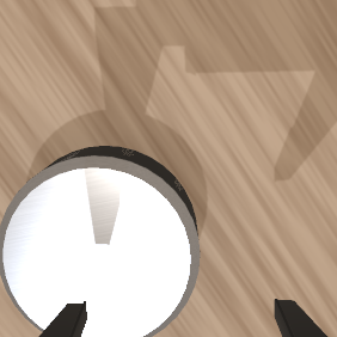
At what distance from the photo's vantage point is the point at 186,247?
0.19m

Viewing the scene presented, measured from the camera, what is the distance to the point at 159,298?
0.651 feet

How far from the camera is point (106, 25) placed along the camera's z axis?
21.0 centimetres

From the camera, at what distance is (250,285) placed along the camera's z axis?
0.23m

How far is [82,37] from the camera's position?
0.21 meters

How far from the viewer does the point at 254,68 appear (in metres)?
0.21
